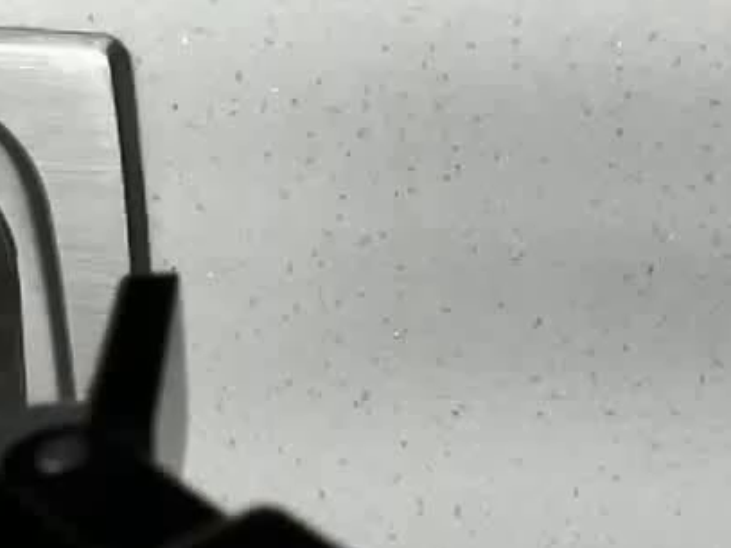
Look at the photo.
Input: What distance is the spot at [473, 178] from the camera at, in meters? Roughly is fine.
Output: 0.43
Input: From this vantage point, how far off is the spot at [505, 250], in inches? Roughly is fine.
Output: 17
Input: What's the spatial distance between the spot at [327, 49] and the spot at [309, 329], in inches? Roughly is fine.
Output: 4
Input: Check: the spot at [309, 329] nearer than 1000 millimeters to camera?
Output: yes
